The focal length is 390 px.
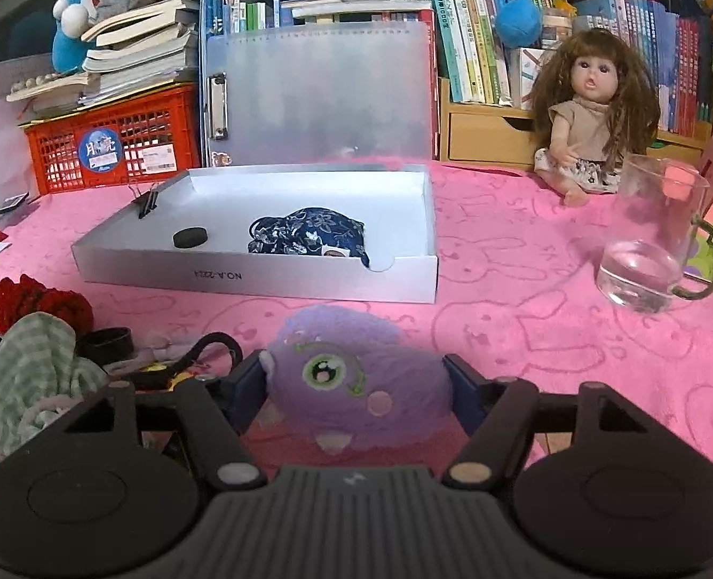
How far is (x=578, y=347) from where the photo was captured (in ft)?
0.699

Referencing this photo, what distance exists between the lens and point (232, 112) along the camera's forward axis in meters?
0.509

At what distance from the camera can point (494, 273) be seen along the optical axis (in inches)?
11.45

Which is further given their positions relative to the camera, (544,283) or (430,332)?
(544,283)

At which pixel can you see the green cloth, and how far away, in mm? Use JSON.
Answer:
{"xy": [40, 367], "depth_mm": 127}

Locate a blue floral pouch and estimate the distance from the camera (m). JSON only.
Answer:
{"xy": [307, 239], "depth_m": 0.281}

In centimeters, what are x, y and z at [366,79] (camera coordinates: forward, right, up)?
(49.6, 1.5, 28.9)

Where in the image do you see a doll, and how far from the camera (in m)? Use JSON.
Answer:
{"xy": [590, 121], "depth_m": 0.420}

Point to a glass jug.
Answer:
[649,244]

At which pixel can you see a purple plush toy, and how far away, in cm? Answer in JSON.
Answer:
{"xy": [350, 351], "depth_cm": 12.6}

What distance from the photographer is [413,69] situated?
0.483 metres

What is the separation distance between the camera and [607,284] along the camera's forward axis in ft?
0.843

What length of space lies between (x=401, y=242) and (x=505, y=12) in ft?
1.376

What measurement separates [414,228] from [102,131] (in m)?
0.546

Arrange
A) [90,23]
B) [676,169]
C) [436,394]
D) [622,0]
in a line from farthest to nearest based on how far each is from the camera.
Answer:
[90,23] > [622,0] > [676,169] > [436,394]

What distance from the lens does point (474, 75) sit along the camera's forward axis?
1.773 ft

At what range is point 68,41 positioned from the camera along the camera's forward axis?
0.457 metres

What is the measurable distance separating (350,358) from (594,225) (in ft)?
1.181

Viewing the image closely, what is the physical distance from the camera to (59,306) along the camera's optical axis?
201mm

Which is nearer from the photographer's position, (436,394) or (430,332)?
(436,394)

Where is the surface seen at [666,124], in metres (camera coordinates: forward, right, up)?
(0.501, 0.554, 0.282)

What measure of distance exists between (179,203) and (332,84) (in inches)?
10.42

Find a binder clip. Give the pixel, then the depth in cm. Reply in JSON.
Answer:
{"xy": [147, 204], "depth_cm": 37.6}
